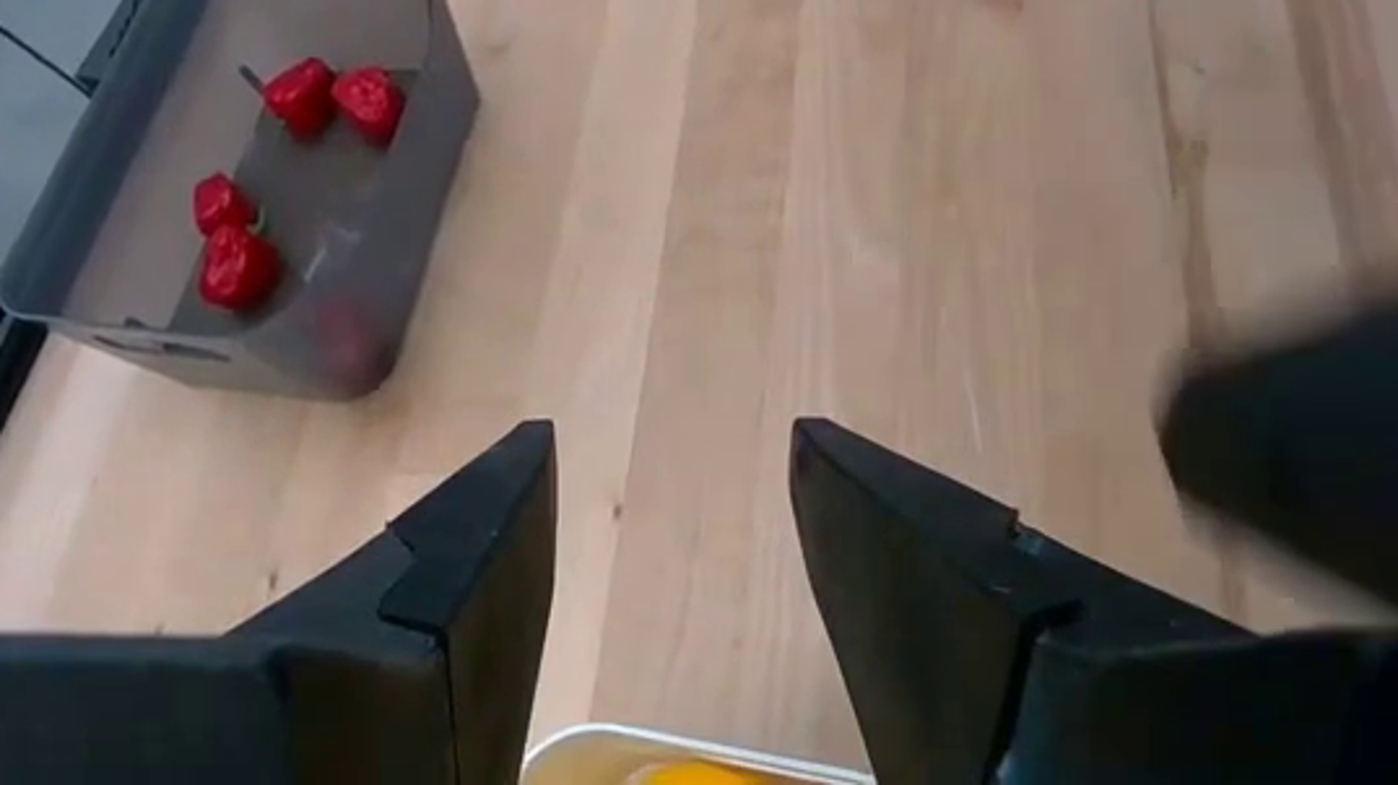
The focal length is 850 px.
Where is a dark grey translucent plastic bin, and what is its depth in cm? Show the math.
Position in the image: (107, 240)
Opposite edges: (102, 77), (443, 211)
Size in pixels = √((443 - 102)² + (211 - 77)²) = 366 px
True size ≈ 15.5 cm
Depth = focal length · true size / size in pixels = 850 · 15.5 / 366 = 36.0 cm
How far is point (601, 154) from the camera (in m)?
0.377
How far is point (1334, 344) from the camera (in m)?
0.110
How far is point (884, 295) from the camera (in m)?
0.315
